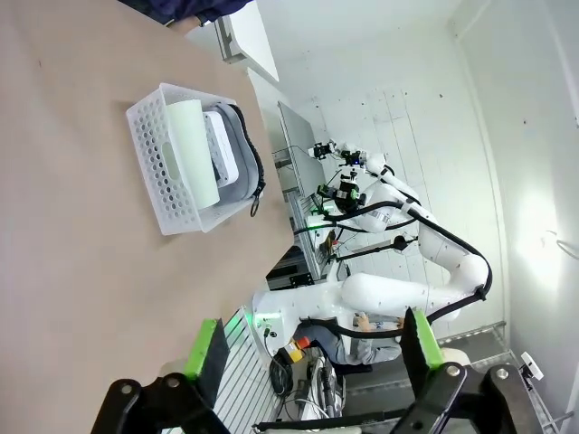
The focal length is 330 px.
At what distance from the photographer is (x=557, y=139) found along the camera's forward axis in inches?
72.28

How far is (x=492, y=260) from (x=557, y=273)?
108.8 centimetres

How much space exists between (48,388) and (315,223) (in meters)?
1.88

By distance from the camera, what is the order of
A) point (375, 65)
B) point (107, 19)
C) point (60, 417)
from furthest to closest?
point (375, 65) → point (107, 19) → point (60, 417)

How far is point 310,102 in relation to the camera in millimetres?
3439

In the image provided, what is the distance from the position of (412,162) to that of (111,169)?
335.1 cm

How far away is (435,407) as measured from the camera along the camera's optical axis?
77 mm

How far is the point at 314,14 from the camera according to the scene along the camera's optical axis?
2.68 m

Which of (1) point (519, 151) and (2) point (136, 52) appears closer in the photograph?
(2) point (136, 52)

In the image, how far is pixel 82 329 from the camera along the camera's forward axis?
11.02 inches

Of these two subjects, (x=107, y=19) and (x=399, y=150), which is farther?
(x=399, y=150)

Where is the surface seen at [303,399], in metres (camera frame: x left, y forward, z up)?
(-0.043, 1.016, -0.605)

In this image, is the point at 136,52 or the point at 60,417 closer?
the point at 60,417

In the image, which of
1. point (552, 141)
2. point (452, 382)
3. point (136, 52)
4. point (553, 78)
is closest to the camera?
point (452, 382)

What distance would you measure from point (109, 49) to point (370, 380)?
379.8 cm

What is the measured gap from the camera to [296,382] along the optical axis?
1.12 m

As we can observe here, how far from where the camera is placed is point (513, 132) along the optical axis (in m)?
2.46

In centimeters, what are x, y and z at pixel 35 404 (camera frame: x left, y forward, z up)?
(22.7, 19.4, -16.2)

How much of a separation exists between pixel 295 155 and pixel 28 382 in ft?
6.15

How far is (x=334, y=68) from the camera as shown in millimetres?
3312

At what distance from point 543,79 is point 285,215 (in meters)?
2.30

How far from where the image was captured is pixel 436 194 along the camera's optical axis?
129.60 inches

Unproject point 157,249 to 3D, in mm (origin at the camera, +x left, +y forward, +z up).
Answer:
(188, 438, -37)
